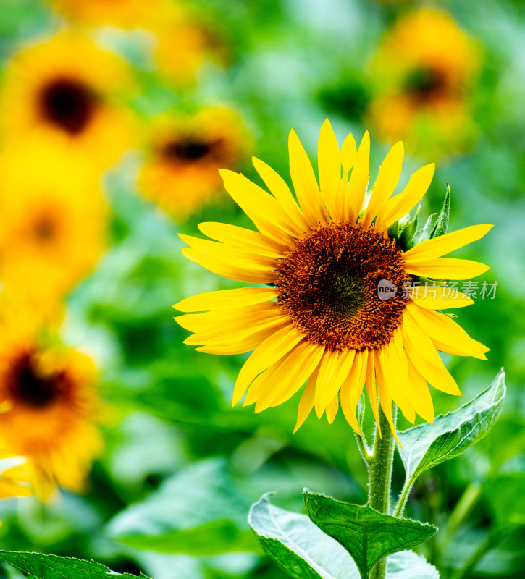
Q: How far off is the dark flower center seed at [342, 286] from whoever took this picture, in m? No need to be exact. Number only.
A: 0.55
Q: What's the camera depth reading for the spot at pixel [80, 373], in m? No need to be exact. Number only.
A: 0.86
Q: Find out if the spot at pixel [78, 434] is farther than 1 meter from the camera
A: No
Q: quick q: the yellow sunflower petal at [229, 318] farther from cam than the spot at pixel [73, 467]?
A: No
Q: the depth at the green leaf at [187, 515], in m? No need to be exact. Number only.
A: 0.71
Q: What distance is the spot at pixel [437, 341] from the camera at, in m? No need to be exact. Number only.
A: 0.49
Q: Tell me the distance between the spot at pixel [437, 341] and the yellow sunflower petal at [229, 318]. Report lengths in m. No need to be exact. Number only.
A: 0.11
